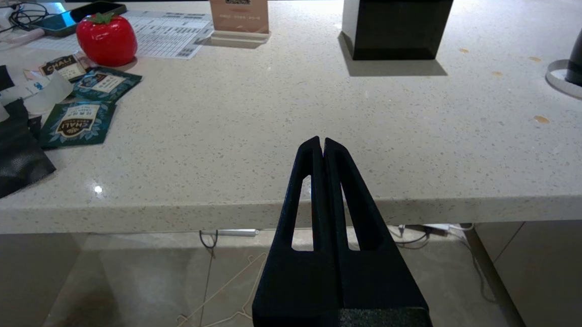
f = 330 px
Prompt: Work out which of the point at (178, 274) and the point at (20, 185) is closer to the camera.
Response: The point at (20, 185).

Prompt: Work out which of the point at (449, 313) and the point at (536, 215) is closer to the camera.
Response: The point at (536, 215).

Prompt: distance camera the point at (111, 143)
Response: Estimated at 383mm.

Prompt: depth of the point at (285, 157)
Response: 363mm or so.

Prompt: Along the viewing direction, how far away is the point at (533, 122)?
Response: Around 403mm.

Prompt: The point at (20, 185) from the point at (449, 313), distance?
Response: I get 1212mm.

